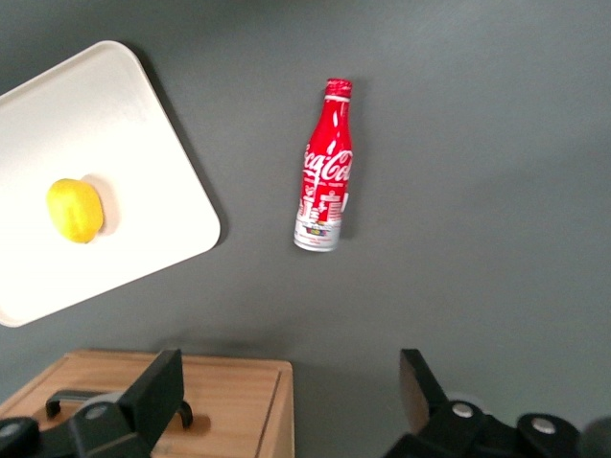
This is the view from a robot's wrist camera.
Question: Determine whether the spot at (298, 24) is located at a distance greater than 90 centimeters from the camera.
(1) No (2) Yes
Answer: 1

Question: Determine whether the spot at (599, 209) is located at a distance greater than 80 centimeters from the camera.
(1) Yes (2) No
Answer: 2

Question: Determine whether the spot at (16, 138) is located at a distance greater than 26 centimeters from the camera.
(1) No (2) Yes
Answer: 2

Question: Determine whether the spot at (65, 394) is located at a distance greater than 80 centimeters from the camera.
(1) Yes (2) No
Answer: 2

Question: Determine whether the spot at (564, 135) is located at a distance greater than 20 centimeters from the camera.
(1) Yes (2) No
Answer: 1

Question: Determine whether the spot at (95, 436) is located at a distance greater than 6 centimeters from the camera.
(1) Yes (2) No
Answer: 1

